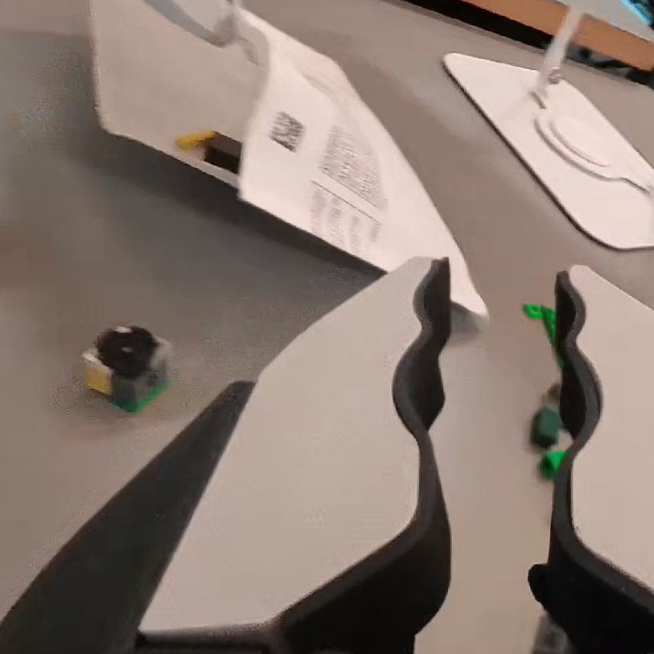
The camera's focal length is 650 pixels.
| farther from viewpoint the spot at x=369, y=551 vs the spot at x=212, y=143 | The spot at x=212, y=143 |
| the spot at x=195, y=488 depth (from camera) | 3.3 inches |
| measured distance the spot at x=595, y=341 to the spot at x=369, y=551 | 1.9 inches |
